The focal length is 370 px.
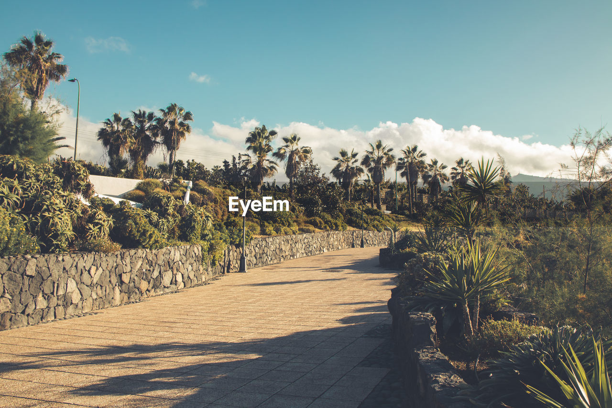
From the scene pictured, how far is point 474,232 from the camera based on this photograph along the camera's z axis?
9.49 m

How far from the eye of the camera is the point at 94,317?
10414mm

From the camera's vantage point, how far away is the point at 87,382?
18.1ft

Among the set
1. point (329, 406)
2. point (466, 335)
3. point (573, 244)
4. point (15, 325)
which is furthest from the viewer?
point (15, 325)

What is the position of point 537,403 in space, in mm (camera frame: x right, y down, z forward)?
(2051, 1769, 3264)

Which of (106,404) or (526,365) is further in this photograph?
(106,404)

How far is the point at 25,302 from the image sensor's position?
9297 mm

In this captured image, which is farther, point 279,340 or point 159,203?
point 159,203

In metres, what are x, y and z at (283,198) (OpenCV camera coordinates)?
(-2.44, -0.58, 40.47)

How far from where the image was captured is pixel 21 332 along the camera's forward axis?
28.7 feet

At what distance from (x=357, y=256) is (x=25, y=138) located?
936 inches

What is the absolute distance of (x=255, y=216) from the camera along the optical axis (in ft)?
105

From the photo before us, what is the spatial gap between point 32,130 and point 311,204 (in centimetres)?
2654

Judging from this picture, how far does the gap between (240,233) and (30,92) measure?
2237 cm

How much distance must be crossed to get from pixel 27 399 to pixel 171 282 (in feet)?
33.9

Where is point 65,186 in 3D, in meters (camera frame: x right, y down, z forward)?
(-9.92, -0.73, 15.23)

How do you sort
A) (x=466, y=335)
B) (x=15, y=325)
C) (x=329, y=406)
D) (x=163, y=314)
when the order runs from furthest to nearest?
1. (x=163, y=314)
2. (x=15, y=325)
3. (x=466, y=335)
4. (x=329, y=406)

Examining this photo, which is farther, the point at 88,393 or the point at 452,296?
the point at 452,296

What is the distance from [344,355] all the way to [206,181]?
36450 mm

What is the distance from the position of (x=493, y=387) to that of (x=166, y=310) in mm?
9991

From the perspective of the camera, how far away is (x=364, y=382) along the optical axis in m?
5.33

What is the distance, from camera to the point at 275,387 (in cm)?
525

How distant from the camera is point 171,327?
9078mm
